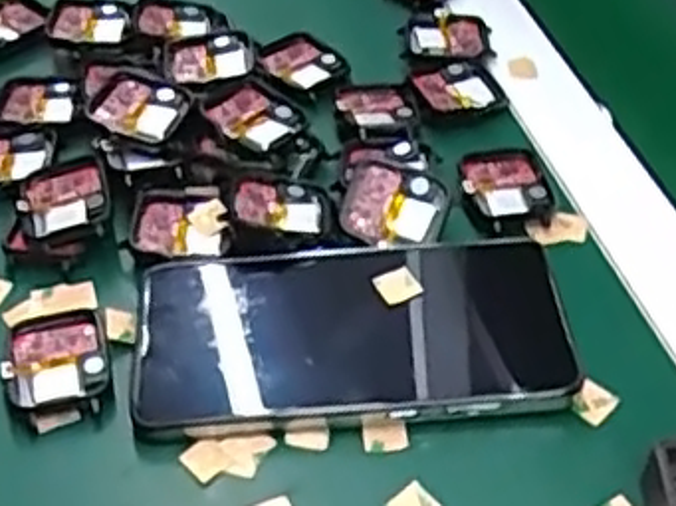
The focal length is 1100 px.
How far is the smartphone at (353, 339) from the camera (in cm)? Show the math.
Edge pixels: (133, 356), (567, 325)
True span parallel to the image plane ~ 16.7 cm
Apparent span = sqrt((567 - 133)**2 + (356 - 325)**2) = 435 px
Distance from the camera = focal length * true span / apparent span = 1100 * 16.7 / 435 = 42.2 cm
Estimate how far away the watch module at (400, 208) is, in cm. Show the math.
Edge pixels: (340, 203), (449, 202)
True span parallel to the image plane ~ 4.6 cm
Apparent span = sqrt((449 - 340)**2 + (203 - 202)**2) = 109 px
Distance from the camera = focal length * true span / apparent span = 1100 * 4.6 / 109 = 46.4 cm
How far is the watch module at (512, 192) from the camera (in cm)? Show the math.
Edge pixels: (460, 193), (553, 194)
True span parallel to the image plane ~ 4.1 cm
Apparent span = sqrt((553 - 460)**2 + (194 - 193)**2) = 93 px
Distance from the camera = focal length * true span / apparent span = 1100 * 4.1 / 93 = 48.5 cm
